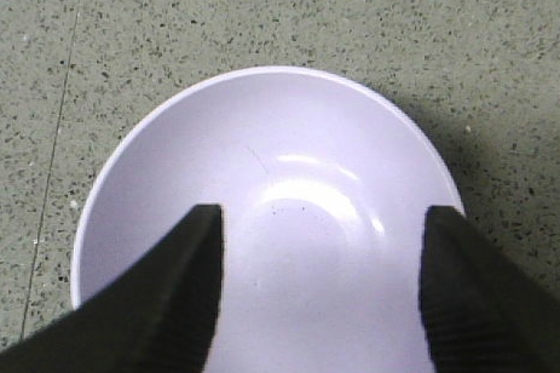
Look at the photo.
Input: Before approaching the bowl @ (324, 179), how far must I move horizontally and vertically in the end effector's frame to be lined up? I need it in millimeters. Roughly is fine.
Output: 1 to the right, 49 down
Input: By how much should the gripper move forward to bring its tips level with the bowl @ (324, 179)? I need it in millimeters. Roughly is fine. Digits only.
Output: 119
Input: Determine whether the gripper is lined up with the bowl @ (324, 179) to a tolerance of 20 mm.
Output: No
